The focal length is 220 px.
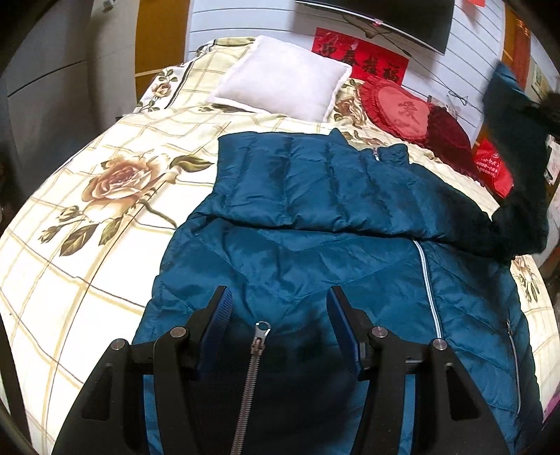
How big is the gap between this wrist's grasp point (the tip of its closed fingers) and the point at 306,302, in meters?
0.045

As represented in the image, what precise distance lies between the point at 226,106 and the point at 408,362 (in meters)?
0.741

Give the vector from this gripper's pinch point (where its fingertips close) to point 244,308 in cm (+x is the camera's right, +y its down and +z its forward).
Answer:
(-2.7, 2.1, 2.6)

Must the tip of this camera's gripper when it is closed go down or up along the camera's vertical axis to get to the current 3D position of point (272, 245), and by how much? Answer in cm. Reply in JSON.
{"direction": "up", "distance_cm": 2.5}

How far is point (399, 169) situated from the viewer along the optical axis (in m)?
0.308

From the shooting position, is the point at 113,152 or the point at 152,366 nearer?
the point at 152,366

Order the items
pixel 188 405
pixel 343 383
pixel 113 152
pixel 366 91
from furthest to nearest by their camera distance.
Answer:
1. pixel 366 91
2. pixel 113 152
3. pixel 343 383
4. pixel 188 405

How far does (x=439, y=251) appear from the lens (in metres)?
0.227

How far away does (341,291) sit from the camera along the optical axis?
4.25 inches

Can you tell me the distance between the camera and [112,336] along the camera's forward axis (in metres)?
0.131

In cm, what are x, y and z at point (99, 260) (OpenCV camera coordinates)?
(-20.0, 2.9, 17.6)

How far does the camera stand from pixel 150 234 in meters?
0.215

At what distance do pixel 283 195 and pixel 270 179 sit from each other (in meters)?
0.027

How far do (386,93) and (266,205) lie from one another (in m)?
1.007

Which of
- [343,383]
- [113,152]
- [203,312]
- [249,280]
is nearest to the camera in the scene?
[203,312]

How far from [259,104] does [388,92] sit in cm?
67.9

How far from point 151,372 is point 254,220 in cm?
16.7

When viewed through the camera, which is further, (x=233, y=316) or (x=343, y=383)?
(x=233, y=316)

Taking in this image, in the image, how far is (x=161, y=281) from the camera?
0.508 ft

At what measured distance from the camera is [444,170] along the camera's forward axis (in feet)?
1.820

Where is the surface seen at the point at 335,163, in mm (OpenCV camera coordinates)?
(78, -101, 287)

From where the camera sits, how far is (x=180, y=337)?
70 millimetres

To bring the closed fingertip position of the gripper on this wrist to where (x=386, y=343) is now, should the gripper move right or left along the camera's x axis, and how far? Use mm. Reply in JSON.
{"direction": "right", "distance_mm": 40}

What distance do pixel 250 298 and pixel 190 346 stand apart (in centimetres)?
9.4

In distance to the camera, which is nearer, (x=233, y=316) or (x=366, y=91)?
(x=233, y=316)

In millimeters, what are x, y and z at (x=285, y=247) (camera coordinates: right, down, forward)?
(5, 12, 201)

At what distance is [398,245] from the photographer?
0.225 m
